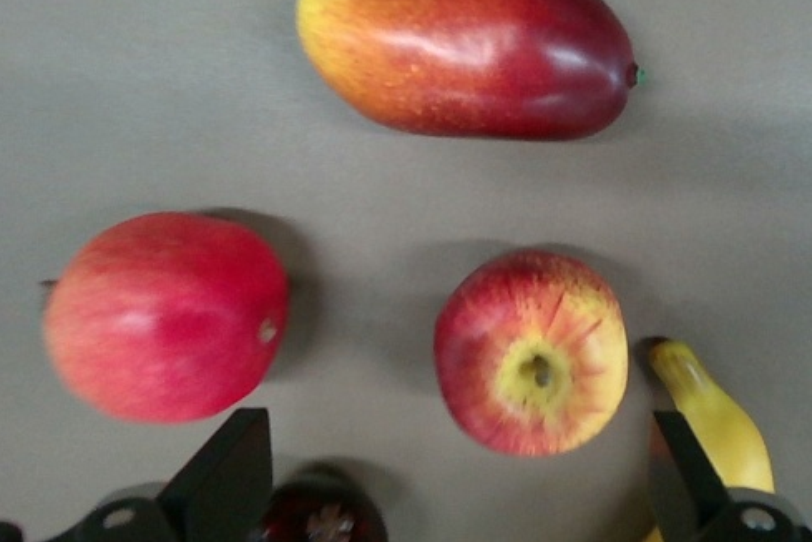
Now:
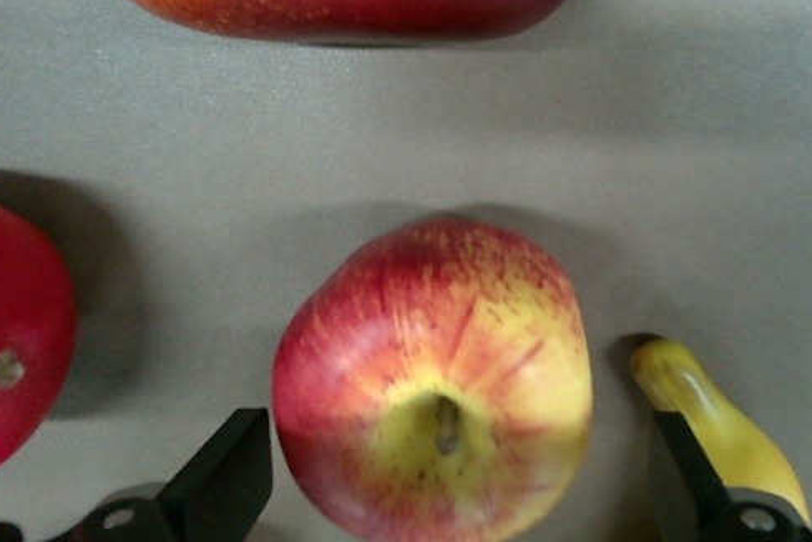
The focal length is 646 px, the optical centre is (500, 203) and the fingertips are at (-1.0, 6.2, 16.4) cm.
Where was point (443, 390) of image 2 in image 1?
[540, 348]
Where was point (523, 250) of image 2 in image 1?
[585, 270]
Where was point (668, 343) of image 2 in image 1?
[674, 342]
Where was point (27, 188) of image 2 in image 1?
[254, 220]
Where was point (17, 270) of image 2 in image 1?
[269, 270]
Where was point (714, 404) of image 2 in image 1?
[706, 385]
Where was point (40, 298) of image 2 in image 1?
[278, 289]
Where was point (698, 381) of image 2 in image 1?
[695, 368]
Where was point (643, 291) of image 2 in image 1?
[658, 307]
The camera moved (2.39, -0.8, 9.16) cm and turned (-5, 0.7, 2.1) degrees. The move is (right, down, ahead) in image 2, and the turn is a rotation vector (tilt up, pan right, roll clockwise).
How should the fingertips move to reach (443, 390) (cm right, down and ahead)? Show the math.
Same point in image 1: (540, 348)
Lens distortion: small
Without the rotation = (540, 348) rotated by (5, -0.7, -2.1) degrees = (536, 288)
Shift in y = 288 - 390 = -102 px
Pixels from centre = 288 - 203 = 85 px
Depth = (focal length * move down - pixels from centre * move ahead) / shift = (646 * (-0.8) - 85 * 9.16) / (-102) = (-516.8 - 778.6) / (-102) = -1295.4 / (-102) = 12.7 cm
Right of the camera = (x - centre x) * depth / focal length = (443 - 500) * 12.7 / 646 = -1.1 cm
Down from the camera = (y - centre y) * depth / focal length = (390 - 203) * 12.7 / 646 = 3.7 cm
From the fingertips = (right, down, depth) - fingertips = (-1.1, 3.7, 12.7) - (-1.0, 6.2, 16.4) = (-0.1, -2.5, -3.7) cm
If I closed now, would that point be between the fingertips? no
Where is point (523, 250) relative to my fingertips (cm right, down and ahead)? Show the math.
Same point in image 1: (585, 270)
Lens distortion: small
Without the rotation = (585, 270) rotated by (5, -0.7, -2.1) degrees = (578, 210)
Shift in x = 578 - 523 = 55 px
Pixels from centre = 578 - 500 = 78 px
Depth = (focal length * move right - pixels from centre * move ahead) / shift = (646 * 2.39 - 78 * 9.16) / 55 = (1543.94 - 714.48) / 55 = 829.46 / 55 = 15.1 cm
Right of the camera = (x - centre x) * depth / focal length = (523 - 500) * 15.1 / 646 = 0.5 cm
Down from the camera = (y - centre y) * depth / focal length = (250 - 203) * 15.1 / 646 = 1.1 cm
From the fingertips = (right, down, depth) - fingertips = (0.5, 1.1, 15.1) - (-1.0, 6.2, 16.4) = (1.5, -5.1, -1.3) cm
If I closed now, would that point be between the fingertips? no
